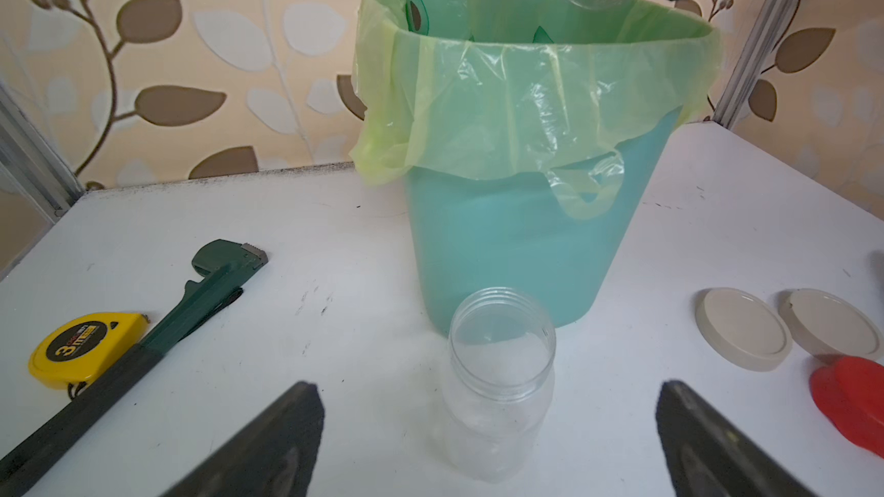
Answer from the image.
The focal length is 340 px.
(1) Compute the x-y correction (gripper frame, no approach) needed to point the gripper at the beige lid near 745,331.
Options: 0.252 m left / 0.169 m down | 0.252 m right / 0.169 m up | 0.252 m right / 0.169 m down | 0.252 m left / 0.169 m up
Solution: 0.252 m right / 0.169 m down
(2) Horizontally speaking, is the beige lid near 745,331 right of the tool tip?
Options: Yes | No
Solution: Yes
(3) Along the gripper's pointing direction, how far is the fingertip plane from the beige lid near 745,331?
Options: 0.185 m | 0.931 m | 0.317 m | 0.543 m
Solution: 0.185 m
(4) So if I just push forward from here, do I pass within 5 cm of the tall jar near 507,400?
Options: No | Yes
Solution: No
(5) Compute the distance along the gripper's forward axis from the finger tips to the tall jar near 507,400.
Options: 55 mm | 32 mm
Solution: 55 mm
